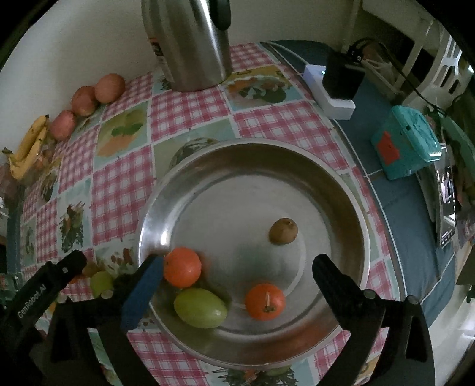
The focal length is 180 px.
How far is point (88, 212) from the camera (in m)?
0.21
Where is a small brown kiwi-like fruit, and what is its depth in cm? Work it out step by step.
Position in the image: (284, 231)
Edges: (283, 218), (283, 244)
Apparent size = 244 − 218 = 26 px
Real size ≈ 2.5 cm
Depth = focal length × real size / apparent size = 180 × 2.5 / 26 = 17.3 cm
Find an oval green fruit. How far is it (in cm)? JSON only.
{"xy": [198, 307], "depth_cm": 13.9}
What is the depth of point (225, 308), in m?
0.15
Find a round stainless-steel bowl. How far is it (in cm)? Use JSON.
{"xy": [218, 204], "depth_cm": 19.8}
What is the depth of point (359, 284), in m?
0.13
